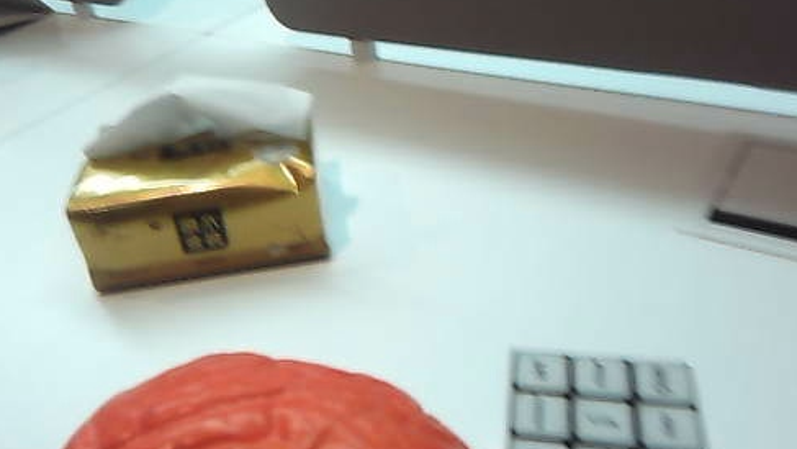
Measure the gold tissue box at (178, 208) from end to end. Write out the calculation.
Real span ≈ 13.1 cm
Endpoints: (71, 225), (315, 188)
Span in the image = √((315 − 71)² + (225 − 188)²) = 247 px
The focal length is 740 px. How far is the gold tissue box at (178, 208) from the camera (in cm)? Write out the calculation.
Distance from the camera = focal length × real span ÷ span in the image = 740 × 13.1 ÷ 247 = 39.2 cm
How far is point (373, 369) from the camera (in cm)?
34.5
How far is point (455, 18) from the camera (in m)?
0.570
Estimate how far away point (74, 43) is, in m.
0.809
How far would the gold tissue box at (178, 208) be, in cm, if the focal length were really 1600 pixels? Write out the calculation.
Distance from the camera = focal length × real span ÷ span in the image = 1600 × 13.1 ÷ 247 = 84.9 cm
